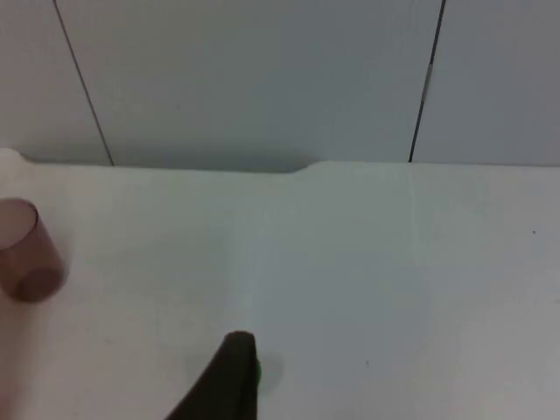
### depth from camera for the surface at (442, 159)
0.691 meters.

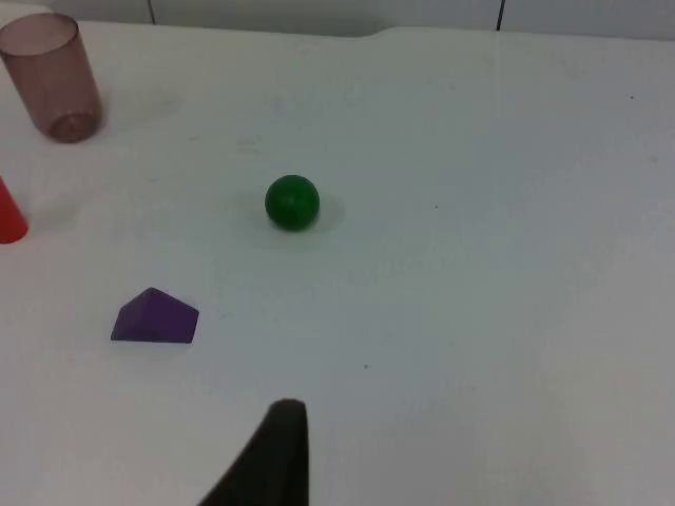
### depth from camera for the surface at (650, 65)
0.687 meters.

